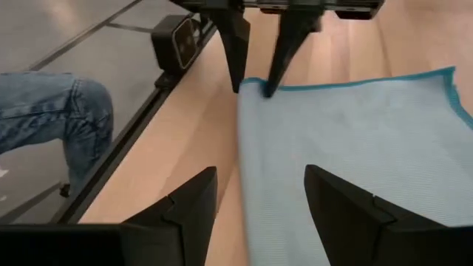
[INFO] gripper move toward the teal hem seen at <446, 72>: 22.0 cm right, then 2.7 cm up, then 17.4 cm forward.
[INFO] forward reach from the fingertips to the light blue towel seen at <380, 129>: 11.2 cm.
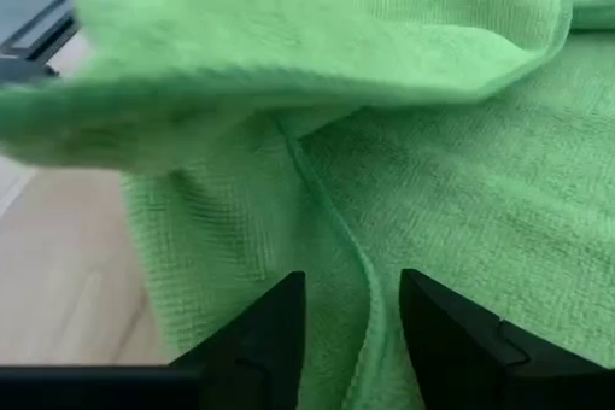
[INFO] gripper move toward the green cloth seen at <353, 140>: 0.5 cm right, then 3.1 cm up, then 5.6 cm forward.
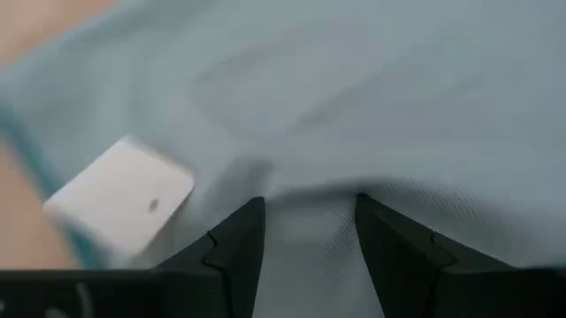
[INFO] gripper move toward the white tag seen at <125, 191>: 7.3 cm left, then 0.6 cm up, then 0.4 cm forward.
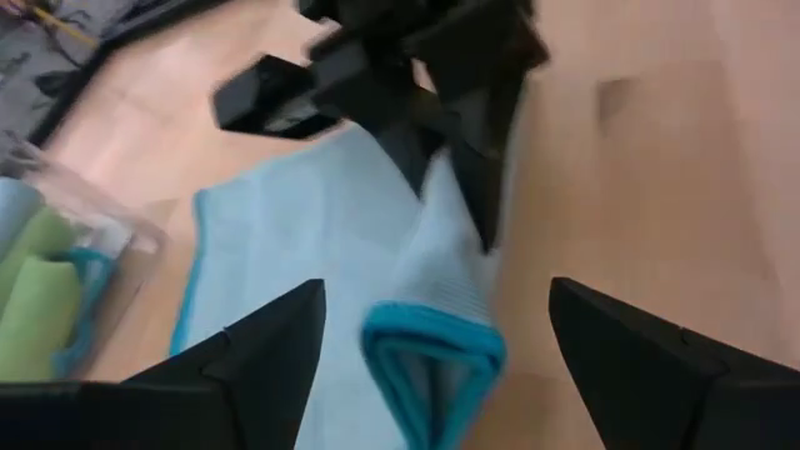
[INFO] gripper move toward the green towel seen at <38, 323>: 22.5 cm left, then 7.6 cm down, then 10.4 cm forward.
